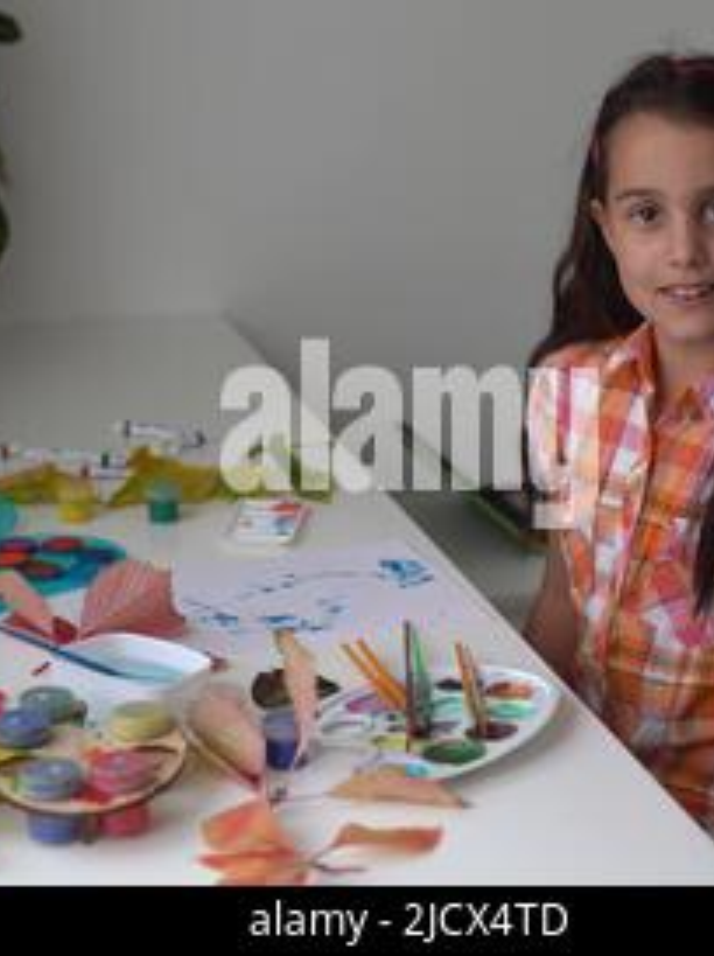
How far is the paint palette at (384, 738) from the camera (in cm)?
138.6
